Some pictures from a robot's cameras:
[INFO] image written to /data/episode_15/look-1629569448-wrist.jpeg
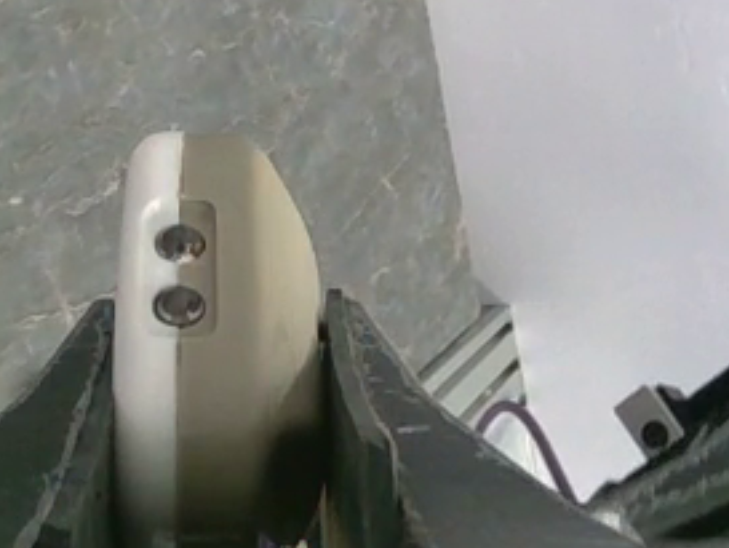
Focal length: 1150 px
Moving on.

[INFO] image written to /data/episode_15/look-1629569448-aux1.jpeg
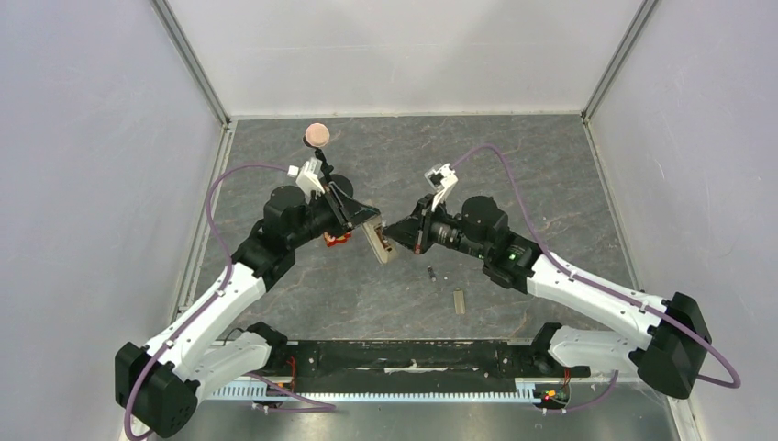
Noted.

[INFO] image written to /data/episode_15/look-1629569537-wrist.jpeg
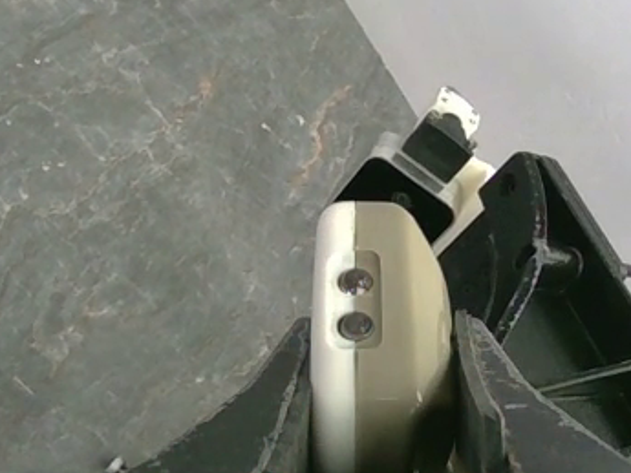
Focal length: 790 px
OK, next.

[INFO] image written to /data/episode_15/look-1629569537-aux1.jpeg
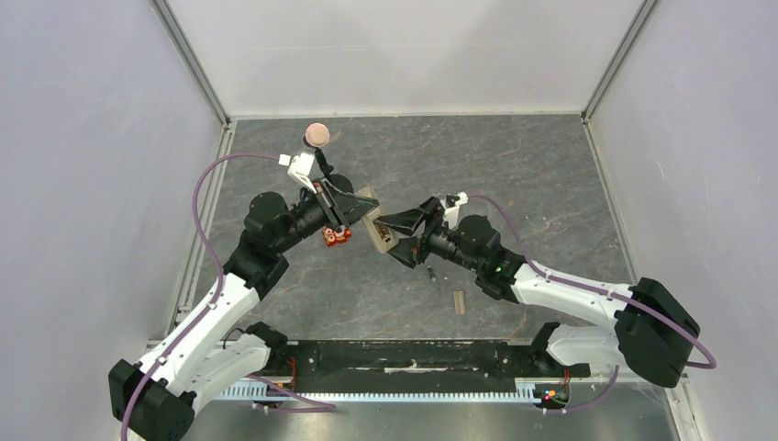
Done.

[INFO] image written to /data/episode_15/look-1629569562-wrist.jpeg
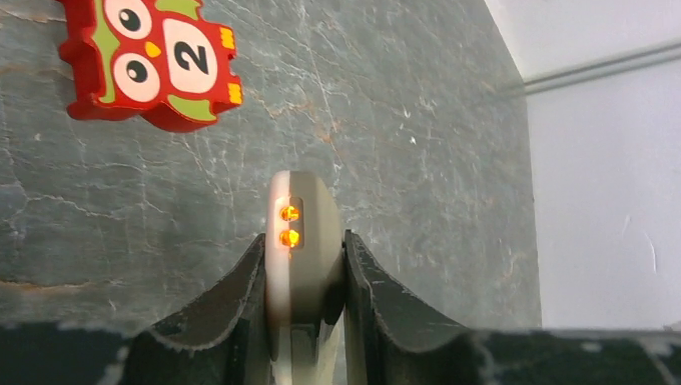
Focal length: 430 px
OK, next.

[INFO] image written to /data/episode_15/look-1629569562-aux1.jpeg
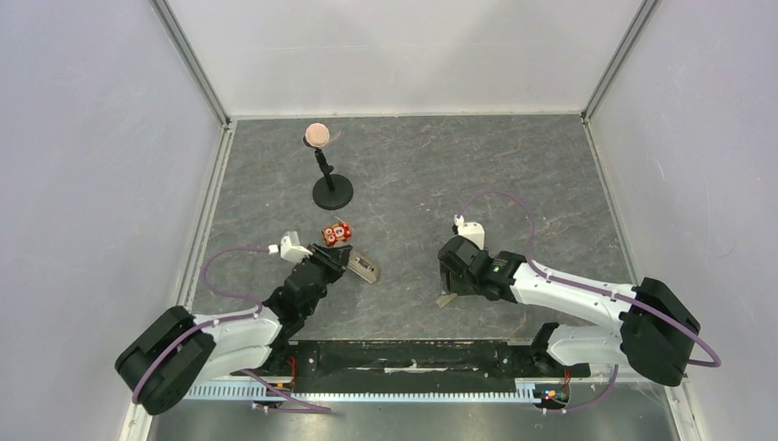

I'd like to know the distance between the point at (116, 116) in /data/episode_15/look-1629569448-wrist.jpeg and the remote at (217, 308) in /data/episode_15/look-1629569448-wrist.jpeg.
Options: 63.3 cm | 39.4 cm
39.4 cm
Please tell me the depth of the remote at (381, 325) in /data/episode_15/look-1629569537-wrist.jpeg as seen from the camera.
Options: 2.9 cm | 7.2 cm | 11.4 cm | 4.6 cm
11.4 cm
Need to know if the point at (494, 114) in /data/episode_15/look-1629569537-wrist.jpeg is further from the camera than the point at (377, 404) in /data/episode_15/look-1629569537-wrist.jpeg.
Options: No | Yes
Yes
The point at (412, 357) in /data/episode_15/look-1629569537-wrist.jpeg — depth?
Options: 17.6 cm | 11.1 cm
11.1 cm
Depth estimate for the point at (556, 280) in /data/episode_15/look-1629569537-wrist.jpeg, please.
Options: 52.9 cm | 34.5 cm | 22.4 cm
22.4 cm
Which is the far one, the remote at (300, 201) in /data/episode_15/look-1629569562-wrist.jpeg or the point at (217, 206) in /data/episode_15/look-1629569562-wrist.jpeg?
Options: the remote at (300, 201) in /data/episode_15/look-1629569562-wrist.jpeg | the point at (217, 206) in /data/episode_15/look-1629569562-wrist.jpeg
the point at (217, 206) in /data/episode_15/look-1629569562-wrist.jpeg
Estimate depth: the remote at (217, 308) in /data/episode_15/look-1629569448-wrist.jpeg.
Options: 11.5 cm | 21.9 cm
11.5 cm
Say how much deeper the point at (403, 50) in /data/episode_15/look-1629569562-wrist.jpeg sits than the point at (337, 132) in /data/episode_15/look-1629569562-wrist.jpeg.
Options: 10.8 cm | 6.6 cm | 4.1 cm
10.8 cm
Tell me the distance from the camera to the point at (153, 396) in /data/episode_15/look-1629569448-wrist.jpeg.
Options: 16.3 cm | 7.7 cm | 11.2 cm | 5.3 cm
11.2 cm
